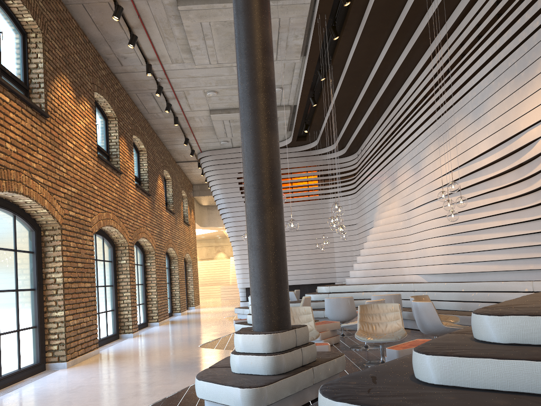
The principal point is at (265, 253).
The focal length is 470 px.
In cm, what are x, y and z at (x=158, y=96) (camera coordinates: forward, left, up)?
(1138, 260, 383)

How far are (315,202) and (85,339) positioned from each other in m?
10.7

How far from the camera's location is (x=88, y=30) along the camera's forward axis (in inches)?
351

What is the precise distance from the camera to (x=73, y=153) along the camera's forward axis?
8041mm

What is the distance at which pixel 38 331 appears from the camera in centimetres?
709

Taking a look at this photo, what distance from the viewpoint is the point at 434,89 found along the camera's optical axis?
359 inches

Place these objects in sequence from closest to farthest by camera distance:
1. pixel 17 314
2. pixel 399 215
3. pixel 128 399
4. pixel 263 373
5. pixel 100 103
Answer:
pixel 263 373 < pixel 128 399 < pixel 17 314 < pixel 100 103 < pixel 399 215

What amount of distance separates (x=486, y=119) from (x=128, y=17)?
648 cm

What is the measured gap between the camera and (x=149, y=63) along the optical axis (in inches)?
410

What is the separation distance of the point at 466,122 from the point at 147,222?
28.9 feet

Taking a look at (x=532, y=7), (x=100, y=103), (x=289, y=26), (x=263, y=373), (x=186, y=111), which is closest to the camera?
(x=263, y=373)

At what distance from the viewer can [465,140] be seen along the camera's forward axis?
7.55m

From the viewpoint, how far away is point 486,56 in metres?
6.72

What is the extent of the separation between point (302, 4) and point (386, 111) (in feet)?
15.3

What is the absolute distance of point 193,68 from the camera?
10793 millimetres

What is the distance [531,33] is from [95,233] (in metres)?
8.30

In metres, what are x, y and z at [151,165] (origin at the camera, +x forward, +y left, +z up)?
(14.24, 3.48, 2.68)

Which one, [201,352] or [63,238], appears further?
[201,352]

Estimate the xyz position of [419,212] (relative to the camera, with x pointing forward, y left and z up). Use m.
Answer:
(9.90, -3.28, 0.88)

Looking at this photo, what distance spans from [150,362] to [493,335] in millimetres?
5652

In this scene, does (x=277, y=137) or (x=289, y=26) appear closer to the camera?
(x=277, y=137)

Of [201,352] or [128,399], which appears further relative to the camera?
[201,352]

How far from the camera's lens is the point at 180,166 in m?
19.7
